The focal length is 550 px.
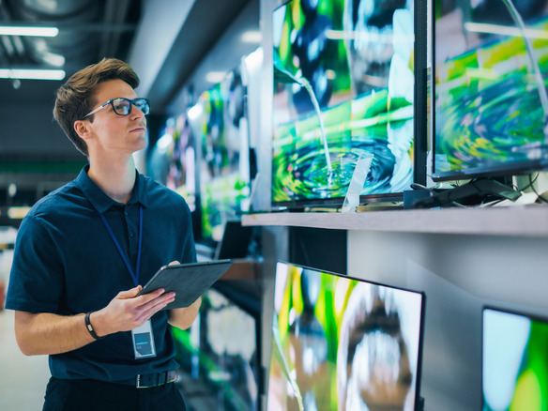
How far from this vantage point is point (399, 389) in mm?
1105

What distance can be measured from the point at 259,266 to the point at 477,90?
6.57ft

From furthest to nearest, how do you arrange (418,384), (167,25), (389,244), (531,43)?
(167,25), (389,244), (418,384), (531,43)

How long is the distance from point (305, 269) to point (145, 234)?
21.0 inches

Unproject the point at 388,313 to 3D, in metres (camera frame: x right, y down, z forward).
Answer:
(0.24, 0.23, 1.17)

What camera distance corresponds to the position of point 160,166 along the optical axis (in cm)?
729

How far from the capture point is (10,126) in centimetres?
1093

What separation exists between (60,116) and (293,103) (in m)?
0.78

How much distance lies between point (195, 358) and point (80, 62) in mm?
6288

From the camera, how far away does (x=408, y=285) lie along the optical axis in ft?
5.01

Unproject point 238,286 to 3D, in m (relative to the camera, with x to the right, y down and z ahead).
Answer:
(-0.23, 0.53, 3.63)

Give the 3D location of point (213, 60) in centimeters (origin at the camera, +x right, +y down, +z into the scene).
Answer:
(-52, -126, 481)

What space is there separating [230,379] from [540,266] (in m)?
2.40

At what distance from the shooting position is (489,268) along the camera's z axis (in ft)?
3.95

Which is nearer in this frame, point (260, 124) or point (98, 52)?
point (260, 124)

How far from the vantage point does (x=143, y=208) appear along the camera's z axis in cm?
181

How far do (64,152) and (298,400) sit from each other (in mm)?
10477

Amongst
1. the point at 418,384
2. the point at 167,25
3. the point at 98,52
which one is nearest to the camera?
the point at 418,384

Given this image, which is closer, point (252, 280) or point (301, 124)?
point (301, 124)

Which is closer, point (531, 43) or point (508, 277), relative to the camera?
point (531, 43)

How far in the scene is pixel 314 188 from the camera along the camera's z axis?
174 centimetres

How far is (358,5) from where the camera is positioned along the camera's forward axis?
148 cm

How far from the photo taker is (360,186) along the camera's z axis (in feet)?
4.72
